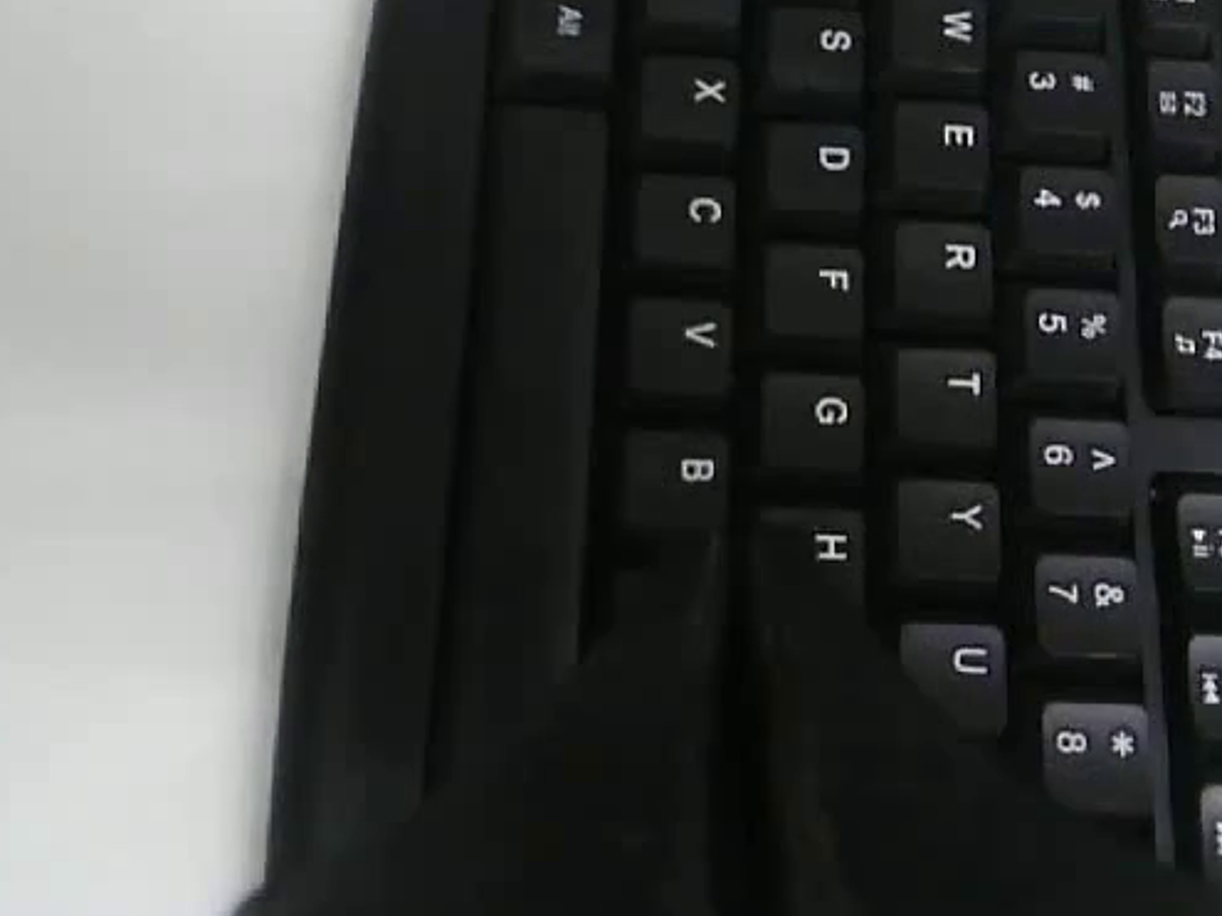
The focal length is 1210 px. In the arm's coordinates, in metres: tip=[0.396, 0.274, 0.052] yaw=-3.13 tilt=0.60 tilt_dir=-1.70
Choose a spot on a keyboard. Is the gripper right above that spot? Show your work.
Keyboard: at (823, 179)
Where the gripper would land: (693, 665)
Error right in the picture: about 0.018 m
Error up in the picture: about 0.070 m
Picture right, in the arm's axes = (cos(yaw), sin(yaw)) = (cos(-3.13), sin(-3.13)) = (-1.000, -0.012)
Picture up, in the arm's axes = (-sin(yaw), cos(yaw)) = (0.012, -1.000)
Move = error right * picture right + error up * picture up = 0.018 * (-1.000, -0.012) + 0.070 * (0.012, -1.000) = (-0.017, -0.070) m
New position = tip + move = (0.396, 0.274) + (-0.017, -0.070) = (0.379, 0.204) m
Length of the move = sqrt((-0.017)^2 + (-0.070)^2) = 0.072 m
Lined up (within 0.02 m)? 0.072 >= 0.02, so no
